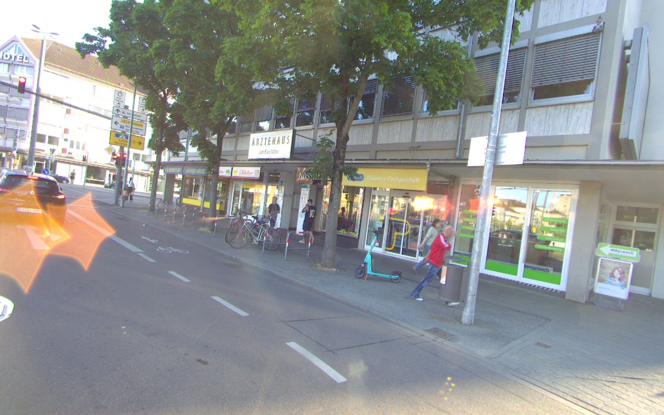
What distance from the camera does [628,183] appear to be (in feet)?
27.6

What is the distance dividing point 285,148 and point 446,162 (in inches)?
303

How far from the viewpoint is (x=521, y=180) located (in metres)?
9.97

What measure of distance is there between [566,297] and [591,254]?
127cm

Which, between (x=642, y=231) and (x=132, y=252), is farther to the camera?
(x=642, y=231)

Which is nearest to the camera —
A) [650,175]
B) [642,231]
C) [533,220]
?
[650,175]

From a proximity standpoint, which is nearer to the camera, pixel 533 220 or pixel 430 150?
pixel 533 220

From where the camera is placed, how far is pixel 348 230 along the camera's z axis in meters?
15.9

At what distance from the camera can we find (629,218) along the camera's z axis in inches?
534

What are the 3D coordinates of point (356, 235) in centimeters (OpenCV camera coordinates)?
(98, 78, 1491)

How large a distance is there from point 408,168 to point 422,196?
1868mm

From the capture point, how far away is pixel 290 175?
57.9ft

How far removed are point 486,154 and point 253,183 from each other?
15.6 meters

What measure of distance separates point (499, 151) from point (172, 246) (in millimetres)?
8863

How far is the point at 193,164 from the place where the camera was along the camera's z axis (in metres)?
20.9

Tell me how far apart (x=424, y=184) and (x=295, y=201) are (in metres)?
9.09

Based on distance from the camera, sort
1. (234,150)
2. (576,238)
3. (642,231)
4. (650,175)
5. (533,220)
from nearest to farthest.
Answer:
(650,175)
(576,238)
(533,220)
(642,231)
(234,150)

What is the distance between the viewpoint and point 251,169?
55.8 feet

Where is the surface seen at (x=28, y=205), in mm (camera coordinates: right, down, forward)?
(-8438, -309, 9431)

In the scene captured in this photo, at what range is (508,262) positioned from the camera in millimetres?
10116

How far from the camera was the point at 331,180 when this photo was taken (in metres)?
8.91

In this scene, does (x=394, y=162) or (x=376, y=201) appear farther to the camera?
(x=376, y=201)

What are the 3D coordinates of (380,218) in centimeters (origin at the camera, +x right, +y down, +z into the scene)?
(187, 7, 1356)
